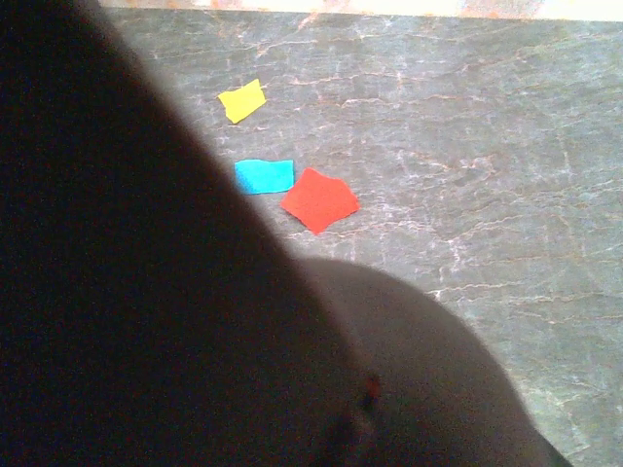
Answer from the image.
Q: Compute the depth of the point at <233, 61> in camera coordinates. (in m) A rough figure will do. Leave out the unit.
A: 0.45
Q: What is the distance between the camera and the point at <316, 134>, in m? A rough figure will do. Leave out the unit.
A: 0.37
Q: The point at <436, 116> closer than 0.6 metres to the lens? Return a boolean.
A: true
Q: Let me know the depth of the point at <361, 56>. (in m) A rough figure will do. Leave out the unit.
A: 0.42
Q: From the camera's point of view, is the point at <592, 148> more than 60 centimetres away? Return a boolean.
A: false
